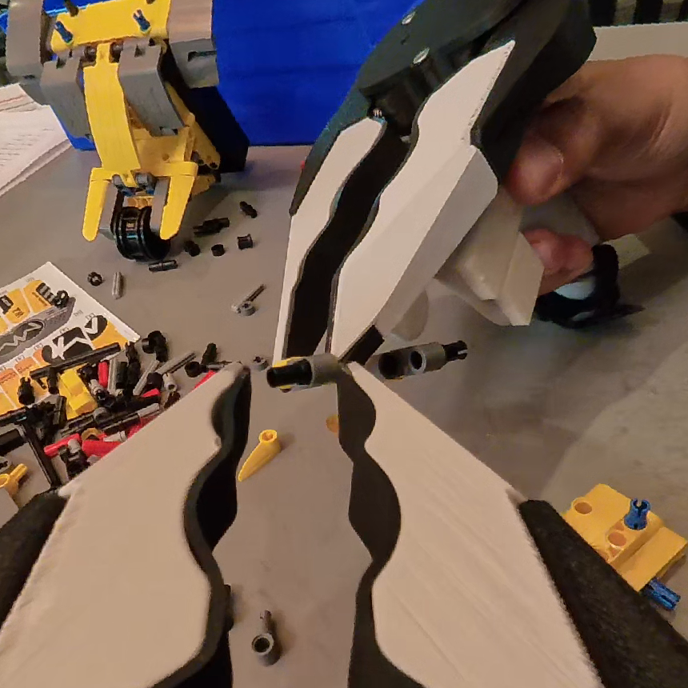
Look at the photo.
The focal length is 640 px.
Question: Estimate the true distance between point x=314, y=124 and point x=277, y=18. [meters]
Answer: 0.070

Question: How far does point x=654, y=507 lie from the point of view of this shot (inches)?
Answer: 8.3

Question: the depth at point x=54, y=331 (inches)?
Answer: 13.7

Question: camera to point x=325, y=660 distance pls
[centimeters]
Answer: 18.2

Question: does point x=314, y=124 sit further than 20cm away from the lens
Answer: Yes.

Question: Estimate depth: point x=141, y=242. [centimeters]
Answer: 37.3

